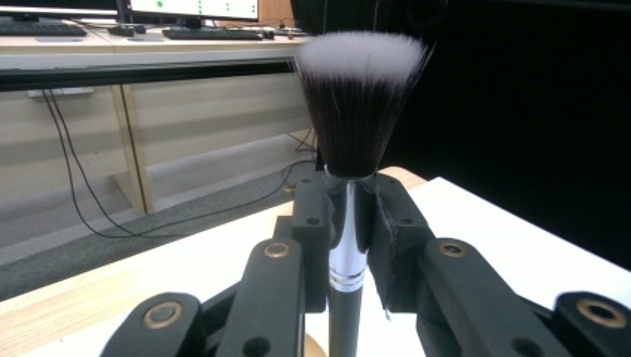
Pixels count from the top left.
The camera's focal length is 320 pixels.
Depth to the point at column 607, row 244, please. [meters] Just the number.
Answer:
0.914
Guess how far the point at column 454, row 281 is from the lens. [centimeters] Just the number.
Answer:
6.0
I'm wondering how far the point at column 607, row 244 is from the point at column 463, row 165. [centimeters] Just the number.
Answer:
46.7
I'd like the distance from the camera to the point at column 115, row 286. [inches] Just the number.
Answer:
14.1
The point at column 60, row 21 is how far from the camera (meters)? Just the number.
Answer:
1.263
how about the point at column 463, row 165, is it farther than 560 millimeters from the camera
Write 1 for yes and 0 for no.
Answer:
1
